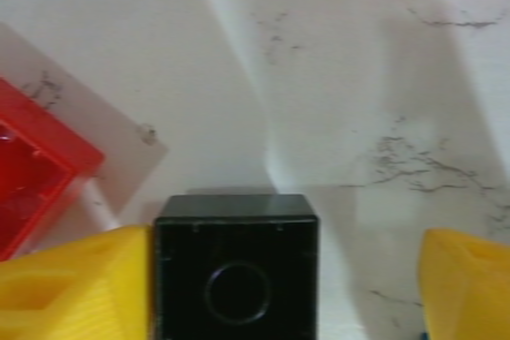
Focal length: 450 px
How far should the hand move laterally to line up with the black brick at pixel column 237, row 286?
Left by 10 mm.
